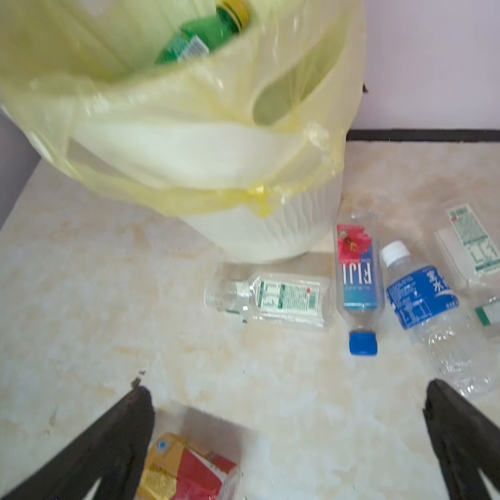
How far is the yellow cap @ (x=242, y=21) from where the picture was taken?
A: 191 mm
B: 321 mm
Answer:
B
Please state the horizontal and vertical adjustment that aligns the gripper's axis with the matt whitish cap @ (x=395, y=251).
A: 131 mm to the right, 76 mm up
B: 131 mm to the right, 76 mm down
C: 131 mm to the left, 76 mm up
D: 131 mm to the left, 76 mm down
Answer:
B
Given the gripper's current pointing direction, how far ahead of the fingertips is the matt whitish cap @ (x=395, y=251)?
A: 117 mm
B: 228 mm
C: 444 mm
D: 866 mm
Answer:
B
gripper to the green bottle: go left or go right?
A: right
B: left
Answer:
B
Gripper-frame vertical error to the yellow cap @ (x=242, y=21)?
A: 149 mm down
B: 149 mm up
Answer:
B
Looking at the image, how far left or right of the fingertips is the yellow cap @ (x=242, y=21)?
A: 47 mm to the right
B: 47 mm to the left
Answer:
B
